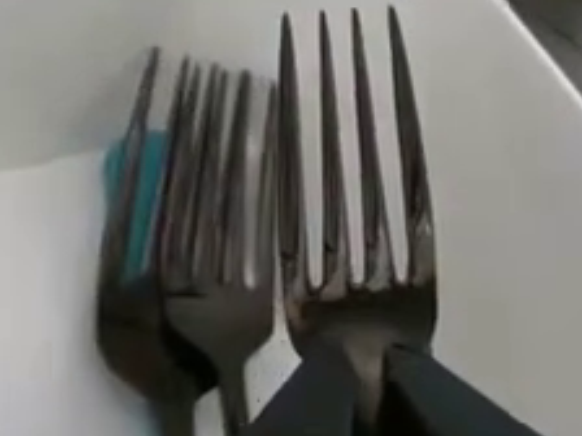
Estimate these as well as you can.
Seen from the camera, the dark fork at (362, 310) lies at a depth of 11 cm.
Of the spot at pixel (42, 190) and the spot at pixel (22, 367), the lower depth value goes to the spot at pixel (22, 367).
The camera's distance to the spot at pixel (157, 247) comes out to 16 cm.
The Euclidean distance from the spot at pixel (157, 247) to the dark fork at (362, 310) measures 5 cm.
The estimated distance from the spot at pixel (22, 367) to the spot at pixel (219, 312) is 4 cm.
